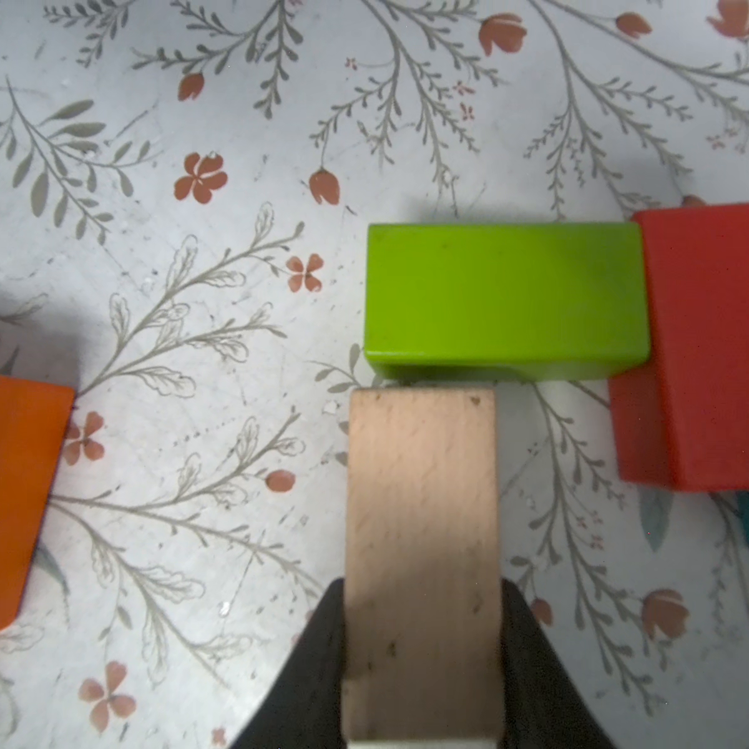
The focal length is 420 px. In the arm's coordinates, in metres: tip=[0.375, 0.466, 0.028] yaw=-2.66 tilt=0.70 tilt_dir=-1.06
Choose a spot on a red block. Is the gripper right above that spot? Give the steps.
Red block: pixel (710, 427)
Spot straight below the gripper: (430, 607)
Offset right in the picture ≈ 0.057 m
Offset up in the picture ≈ 0.037 m
Picture right, in the arm's axes = (cos(yaw), sin(yaw)) = (cos(-2.66), sin(-2.66)) = (-0.886, -0.463)
Picture up, in the arm's axes = (-sin(yaw), cos(yaw)) = (0.463, -0.886)
Move = offset right * picture right + offset up * picture up = 0.057 * (-0.886, -0.463) + 0.037 * (0.463, -0.886) = (-0.033, -0.059) m
New position = tip + move = (0.375, 0.466) + (-0.033, -0.059) = (0.342, 0.407) m
Distance to move = sqrt((-0.033)^2 + (-0.059)^2) = 0.068 m
Lined up (within 0.02 m)? 0.068 >= 0.02, so no
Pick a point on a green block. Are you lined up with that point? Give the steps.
Green block: pixel (490, 303)
Spot straight below the gripper: (430, 607)
Offset right in the picture ≈ 0.013 m
Offset up in the picture ≈ 0.061 m
Picture right, in the arm's axes = (cos(yaw), sin(yaw)) = (cos(-2.66), sin(-2.66)) = (-0.886, -0.463)
Picture up, in the arm's axes = (-sin(yaw), cos(yaw)) = (0.463, -0.886)
Move = offset right * picture right + offset up * picture up = 0.013 * (-0.886, -0.463) + 0.061 * (0.463, -0.886) = (0.017, -0.060) m
New position = tip + move = (0.375, 0.466) + (0.017, -0.060) = (0.392, 0.406) m
Distance to move = sqrt(0.017^2 + (-0.060)^2) = 0.062 m
Lined up (within 0.02 m)? 0.062 >= 0.02, so no
